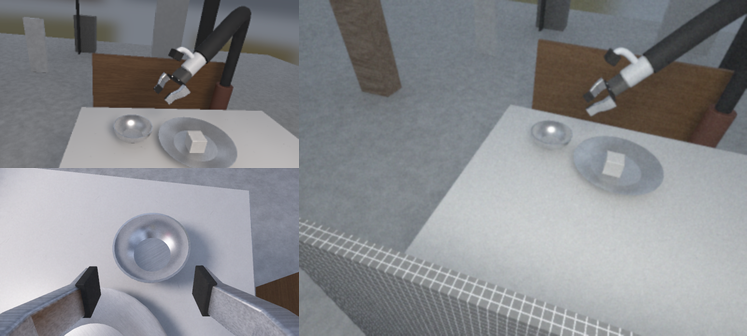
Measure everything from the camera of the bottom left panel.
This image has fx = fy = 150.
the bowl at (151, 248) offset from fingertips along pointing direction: 14.7 cm.
